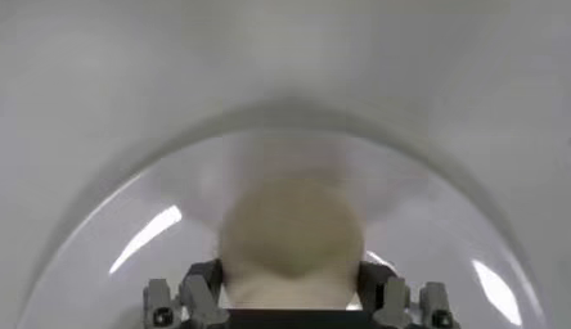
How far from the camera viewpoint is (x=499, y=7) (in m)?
0.299

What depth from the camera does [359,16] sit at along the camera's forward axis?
11.42 inches

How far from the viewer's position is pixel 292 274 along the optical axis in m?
0.227

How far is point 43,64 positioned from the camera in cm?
27.1

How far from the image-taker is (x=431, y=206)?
0.876 ft

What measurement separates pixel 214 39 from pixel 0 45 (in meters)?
0.140

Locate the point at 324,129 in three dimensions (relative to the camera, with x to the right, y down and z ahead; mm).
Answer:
(25, -23, 280)

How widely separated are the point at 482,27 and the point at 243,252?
8.74 inches

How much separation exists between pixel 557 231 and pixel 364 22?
0.622 feet

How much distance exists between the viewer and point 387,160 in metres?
0.267

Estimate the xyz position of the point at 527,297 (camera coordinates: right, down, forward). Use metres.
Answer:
(0.156, 0.086, 0.275)

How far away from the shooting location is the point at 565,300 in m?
0.282

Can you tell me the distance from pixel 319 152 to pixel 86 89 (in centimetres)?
15.6

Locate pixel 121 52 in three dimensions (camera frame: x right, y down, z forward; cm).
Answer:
(-10.8, -7.4, 27.5)

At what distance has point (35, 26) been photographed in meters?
0.273

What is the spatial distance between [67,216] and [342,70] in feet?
0.663

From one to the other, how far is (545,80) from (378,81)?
0.381 ft

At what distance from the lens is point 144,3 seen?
280 millimetres
